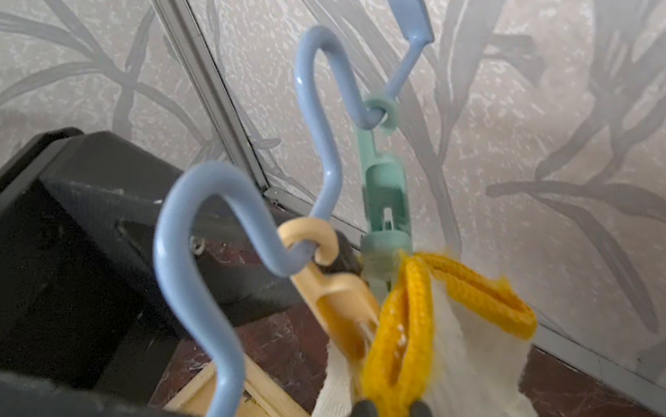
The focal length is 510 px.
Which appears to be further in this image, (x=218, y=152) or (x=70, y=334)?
(x=218, y=152)

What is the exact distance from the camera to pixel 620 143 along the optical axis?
333 millimetres

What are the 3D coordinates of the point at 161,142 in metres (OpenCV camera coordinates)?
(-0.239, -0.093, 0.751)

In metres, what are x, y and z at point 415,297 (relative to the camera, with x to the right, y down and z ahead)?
(0.019, 0.017, 0.115)

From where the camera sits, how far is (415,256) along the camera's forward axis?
0.125 meters

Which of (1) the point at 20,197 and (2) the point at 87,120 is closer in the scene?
(1) the point at 20,197

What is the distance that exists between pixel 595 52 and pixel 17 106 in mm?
627

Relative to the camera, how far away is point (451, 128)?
1.480ft

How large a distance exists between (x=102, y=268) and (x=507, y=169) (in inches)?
13.74

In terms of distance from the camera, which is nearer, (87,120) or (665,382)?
(665,382)

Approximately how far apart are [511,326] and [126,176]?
10.5cm

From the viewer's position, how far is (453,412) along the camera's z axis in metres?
0.105

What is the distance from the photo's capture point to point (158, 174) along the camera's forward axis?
0.136 metres

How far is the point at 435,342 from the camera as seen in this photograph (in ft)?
0.356

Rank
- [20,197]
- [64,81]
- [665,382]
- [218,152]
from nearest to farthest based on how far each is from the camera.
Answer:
[20,197]
[665,382]
[64,81]
[218,152]

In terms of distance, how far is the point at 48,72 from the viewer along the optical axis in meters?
0.637

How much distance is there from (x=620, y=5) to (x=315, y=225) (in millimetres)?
259

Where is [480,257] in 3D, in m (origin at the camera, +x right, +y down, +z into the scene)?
(0.157, 0.045, 0.537)

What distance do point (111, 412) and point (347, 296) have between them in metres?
0.049

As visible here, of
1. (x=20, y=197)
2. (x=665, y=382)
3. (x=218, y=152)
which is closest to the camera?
(x=20, y=197)

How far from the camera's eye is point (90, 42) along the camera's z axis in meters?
0.652

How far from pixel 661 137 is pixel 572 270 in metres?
0.163

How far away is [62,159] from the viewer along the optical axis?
145mm
